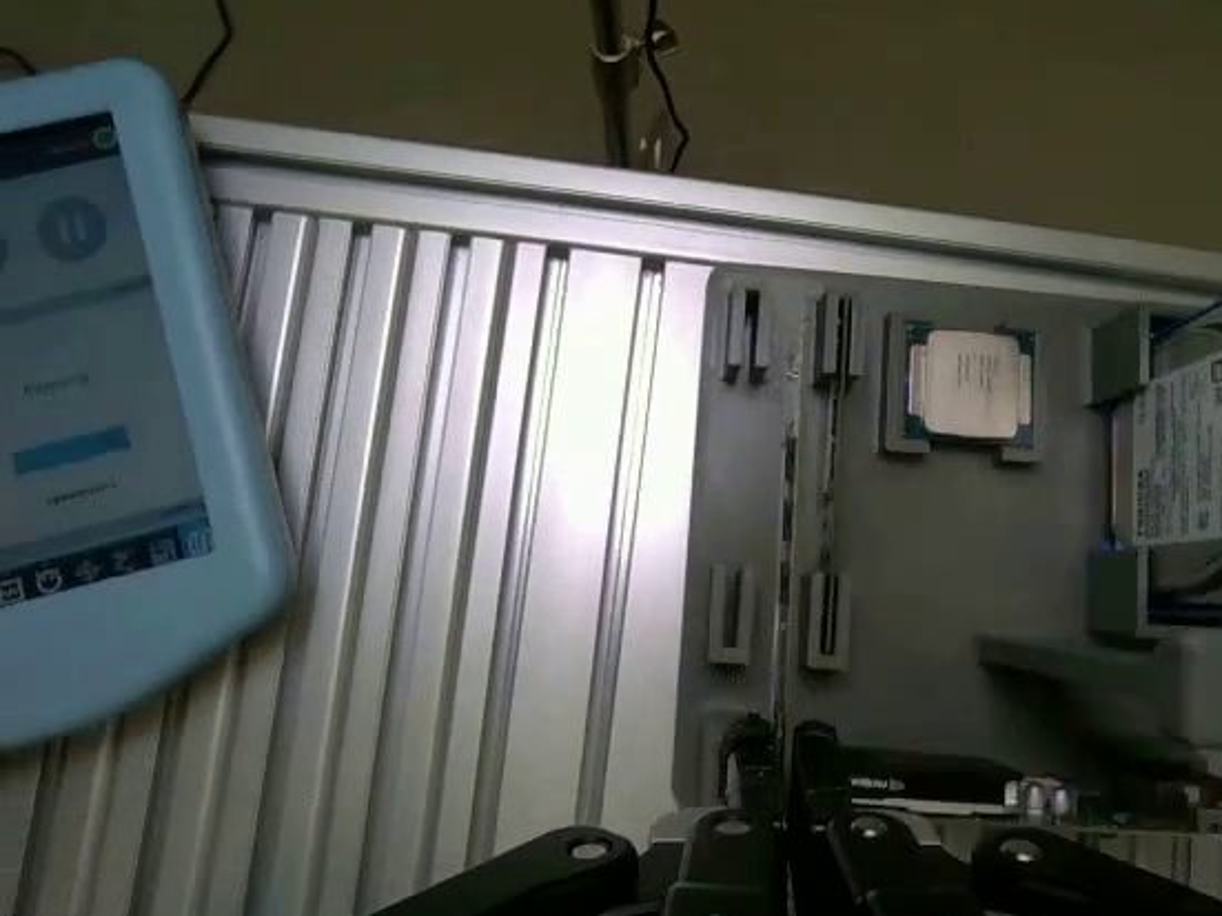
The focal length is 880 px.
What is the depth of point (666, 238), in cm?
36.1
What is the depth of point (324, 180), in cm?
35.5
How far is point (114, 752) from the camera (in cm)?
32.1
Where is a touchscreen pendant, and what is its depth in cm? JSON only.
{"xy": [103, 400], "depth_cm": 30.2}
